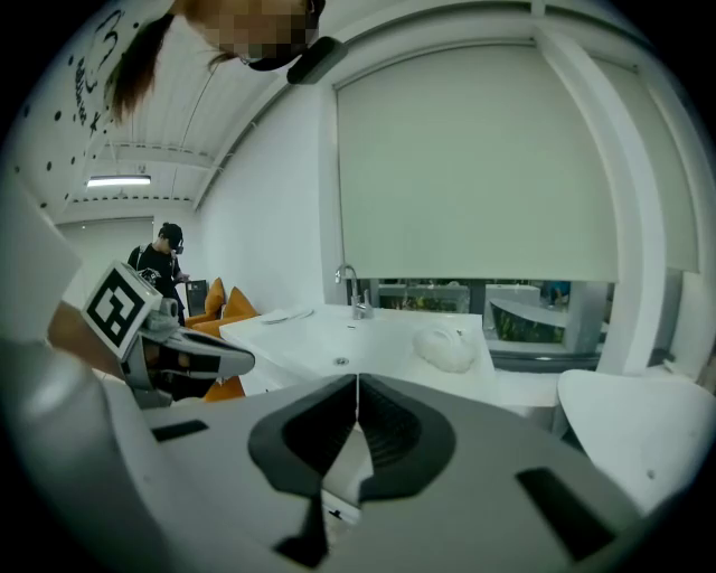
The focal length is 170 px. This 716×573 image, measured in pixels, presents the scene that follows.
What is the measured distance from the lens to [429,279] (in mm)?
795

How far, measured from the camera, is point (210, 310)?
1.756 m

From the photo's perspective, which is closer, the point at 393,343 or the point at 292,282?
the point at 393,343

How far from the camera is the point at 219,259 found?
71.99 inches

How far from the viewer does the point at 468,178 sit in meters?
0.607

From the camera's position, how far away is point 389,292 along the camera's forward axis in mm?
1300

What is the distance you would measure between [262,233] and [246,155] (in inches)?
40.92

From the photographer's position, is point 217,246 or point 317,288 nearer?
point 317,288

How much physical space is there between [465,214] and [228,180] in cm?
247.3

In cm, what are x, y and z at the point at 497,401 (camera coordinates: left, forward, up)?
(-23.7, 20.8, -19.2)

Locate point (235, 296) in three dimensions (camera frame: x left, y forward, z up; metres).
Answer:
(0.932, 1.103, -0.049)

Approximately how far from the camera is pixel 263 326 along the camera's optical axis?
0.713 m

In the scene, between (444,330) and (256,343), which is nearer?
(444,330)

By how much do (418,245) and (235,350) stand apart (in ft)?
2.663

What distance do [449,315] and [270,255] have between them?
120.8 centimetres

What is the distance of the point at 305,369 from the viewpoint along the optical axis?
0.359 metres

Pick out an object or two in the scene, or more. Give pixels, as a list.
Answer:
- standing person (168,260)

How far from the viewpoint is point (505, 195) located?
21.20 inches
